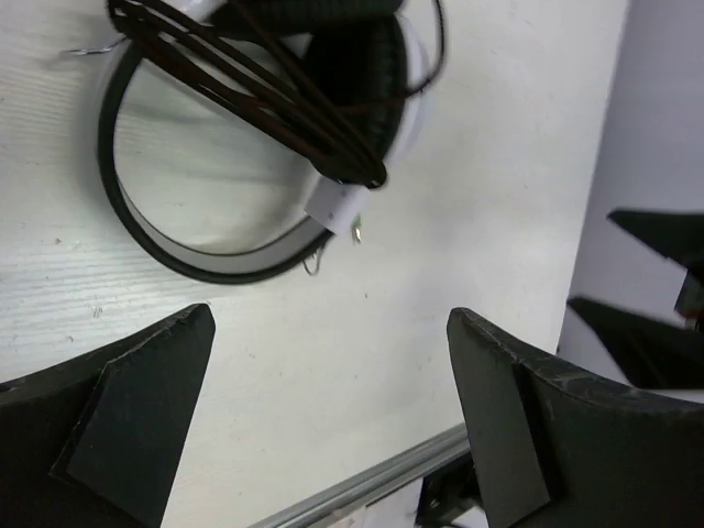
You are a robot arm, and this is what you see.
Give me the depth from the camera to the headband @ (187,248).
27.1 centimeters
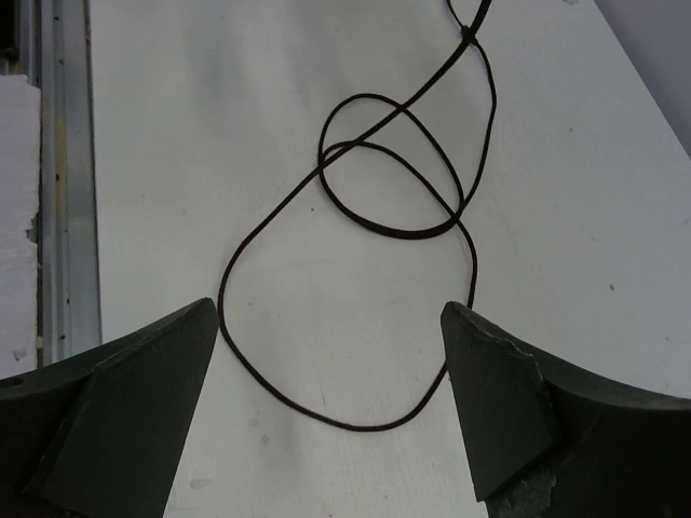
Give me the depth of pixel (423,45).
52.3 centimeters
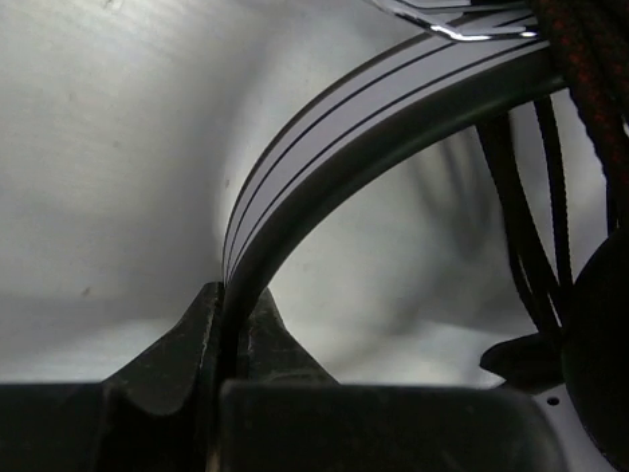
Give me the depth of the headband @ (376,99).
10.3 centimeters
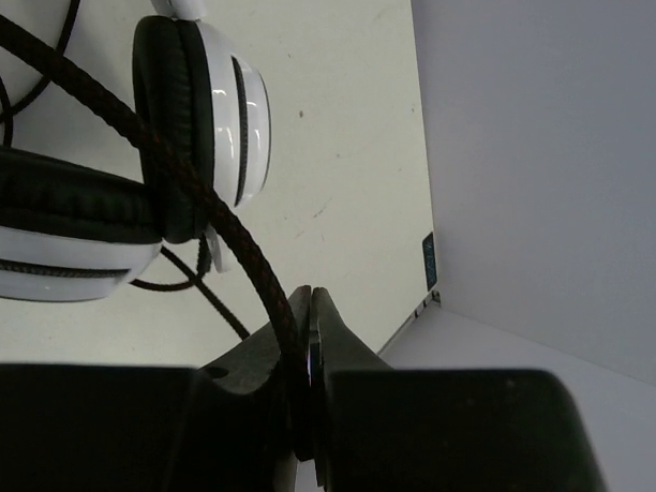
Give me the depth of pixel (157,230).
16.9 centimeters
